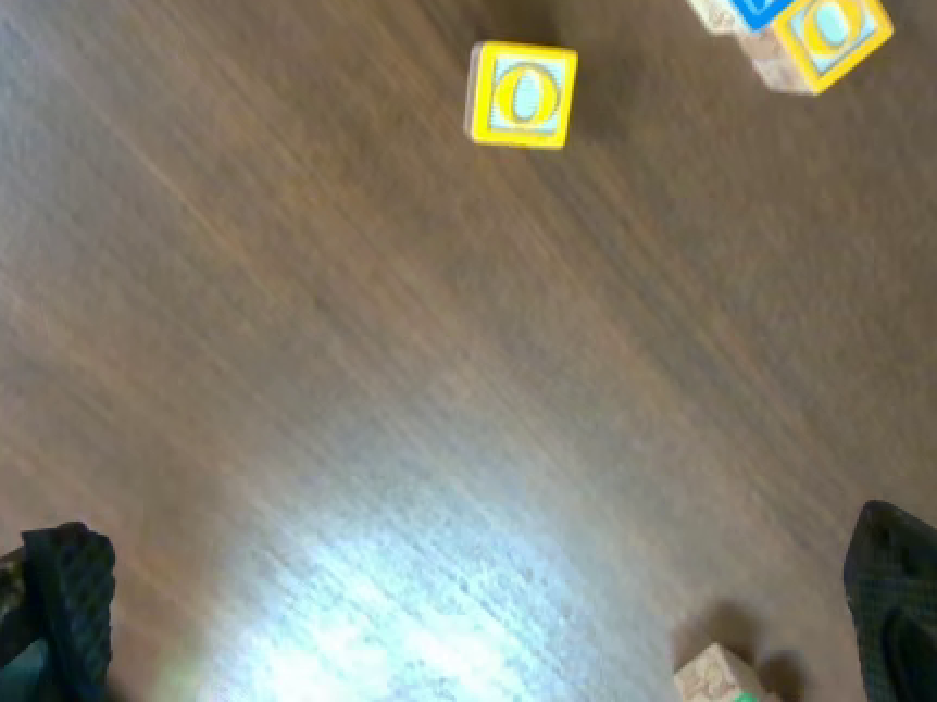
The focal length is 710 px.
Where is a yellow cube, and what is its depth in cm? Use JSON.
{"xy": [522, 81], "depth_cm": 21.9}
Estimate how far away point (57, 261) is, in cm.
26.0
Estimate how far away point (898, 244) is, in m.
0.286
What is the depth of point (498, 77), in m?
0.218
